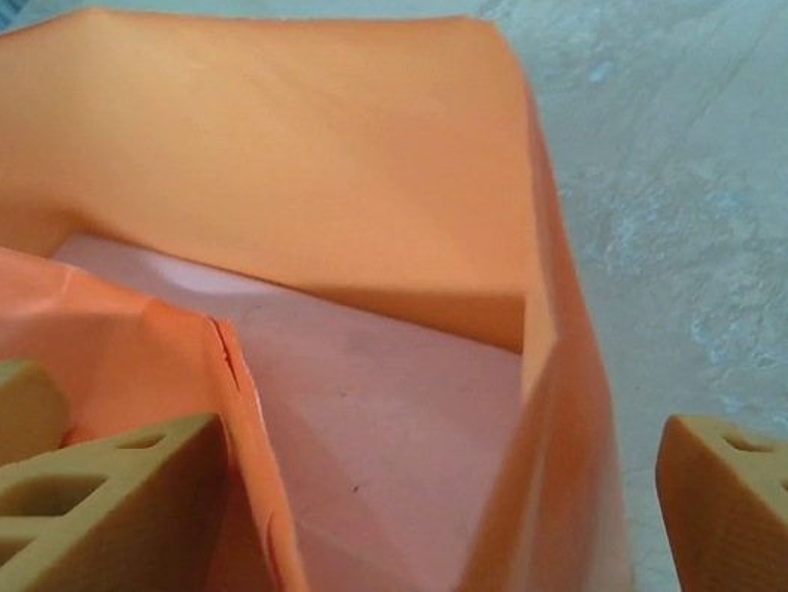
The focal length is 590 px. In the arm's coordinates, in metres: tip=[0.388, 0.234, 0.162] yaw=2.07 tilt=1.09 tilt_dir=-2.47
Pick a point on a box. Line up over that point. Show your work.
Box: pixel (398, 398)
Going straight down, the gripper lands at: (575, 542)
Error right in the image: about -0.062 m
Error up in the image: about 0.052 m
Image right, in the arm's axes = (cos(yaw), sin(yaw)) = (cos(2.07), sin(2.07)) = (-0.479, 0.878)
Image up, in the arm's axes = (-sin(yaw), cos(yaw)) = (-0.878, -0.479)
Move = error right * image right + error up * image up = -0.062 * (-0.479, 0.878) + 0.052 * (-0.878, -0.479) = (-0.016, -0.079) m
Target = tip + move = (0.388, 0.234) + (-0.016, -0.079) = (0.372, 0.155) m
Length of the move = sqrt((-0.016)^2 + (-0.079)^2) = 0.081 m
Lined up to begin with (within 0.02 m)? 0.081 >= 0.02, so no
